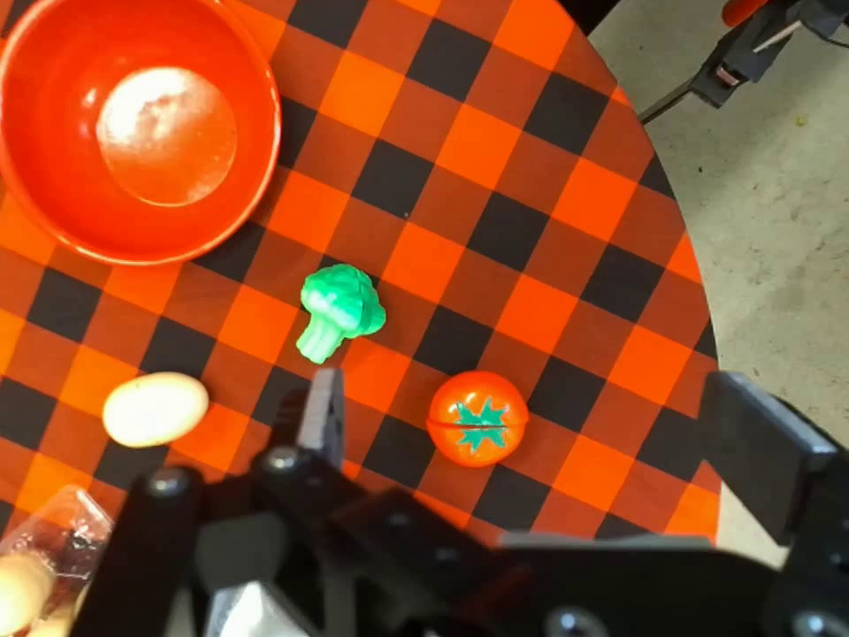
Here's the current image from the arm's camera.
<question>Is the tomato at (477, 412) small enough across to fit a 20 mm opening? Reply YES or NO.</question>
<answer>NO</answer>
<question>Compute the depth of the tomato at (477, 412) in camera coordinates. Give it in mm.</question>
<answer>392 mm</answer>
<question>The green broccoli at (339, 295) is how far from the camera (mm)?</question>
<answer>377 mm</answer>
